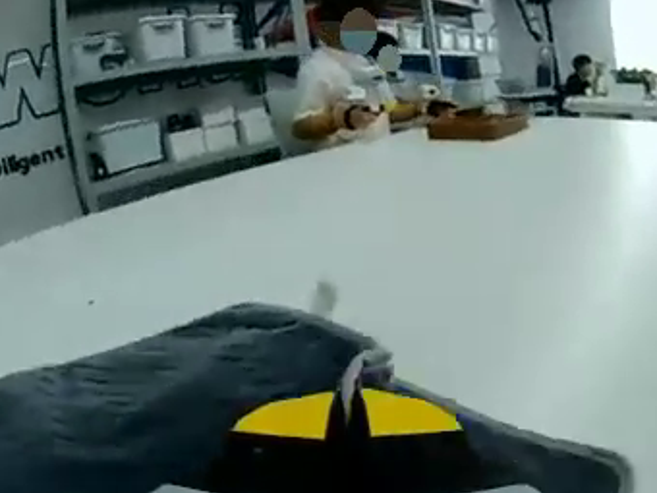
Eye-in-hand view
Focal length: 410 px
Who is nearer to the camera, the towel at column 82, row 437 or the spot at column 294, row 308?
The towel at column 82, row 437, I think.
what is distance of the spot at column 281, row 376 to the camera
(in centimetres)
It's about 27.0 cm away.
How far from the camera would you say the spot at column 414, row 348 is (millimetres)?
Somewhere near 291 mm.
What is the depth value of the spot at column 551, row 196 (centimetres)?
About 57.0 cm.
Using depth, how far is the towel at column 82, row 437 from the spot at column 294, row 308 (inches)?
My estimate is 8.7 in.
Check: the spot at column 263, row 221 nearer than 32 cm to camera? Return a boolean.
False
